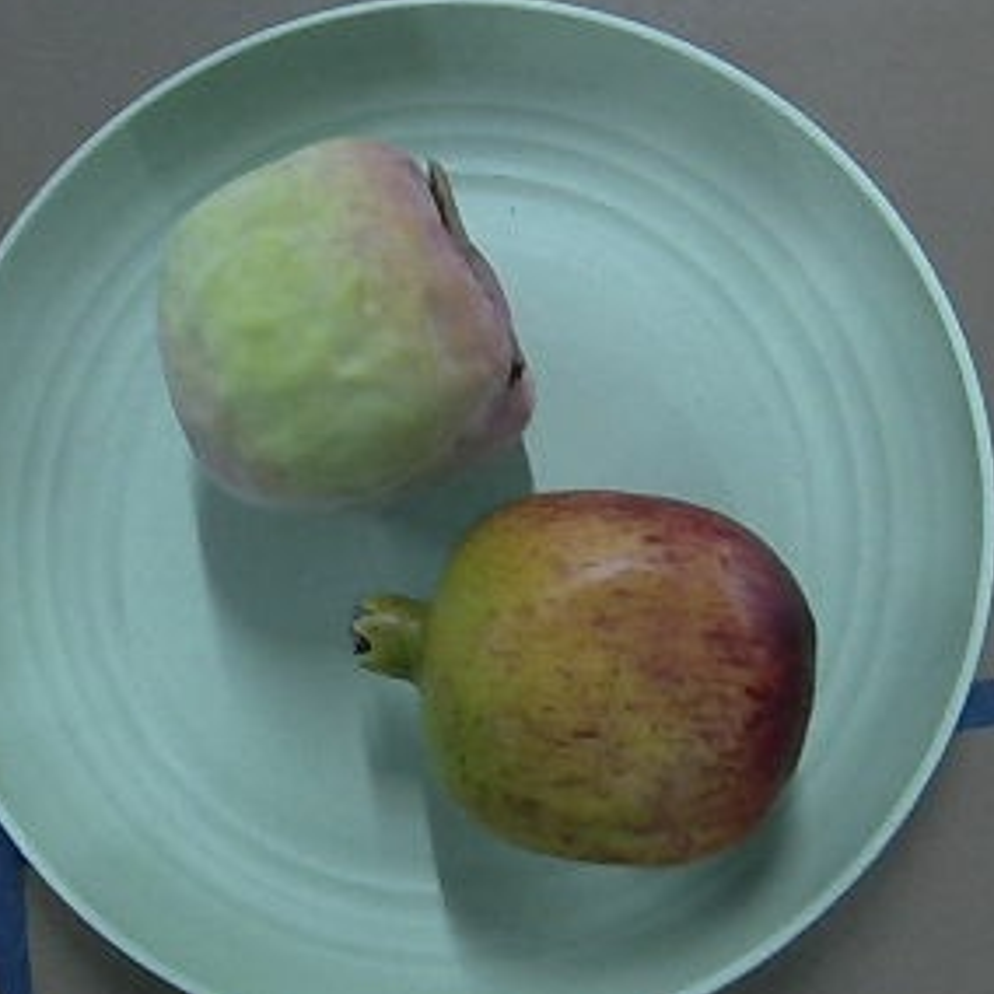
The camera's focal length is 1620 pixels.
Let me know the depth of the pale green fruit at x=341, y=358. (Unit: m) 0.291
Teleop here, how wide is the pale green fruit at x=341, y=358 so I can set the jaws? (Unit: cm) 6.5
